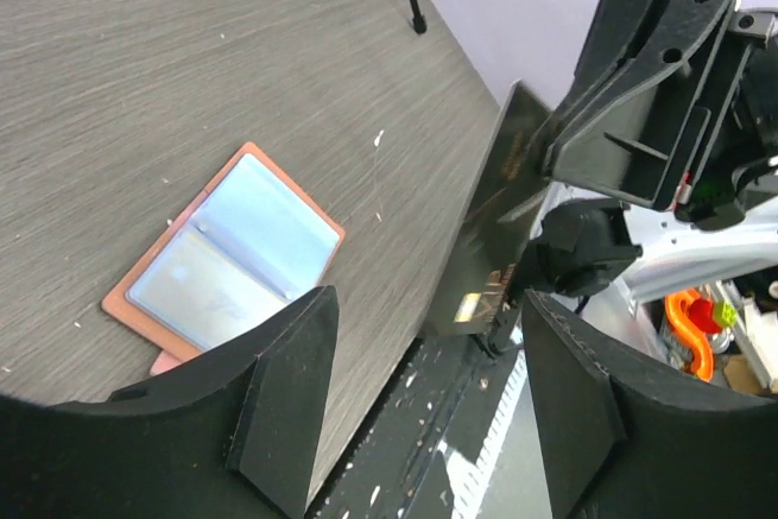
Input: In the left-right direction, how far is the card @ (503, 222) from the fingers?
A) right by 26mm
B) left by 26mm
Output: A
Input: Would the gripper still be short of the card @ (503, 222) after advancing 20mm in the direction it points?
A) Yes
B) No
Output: A
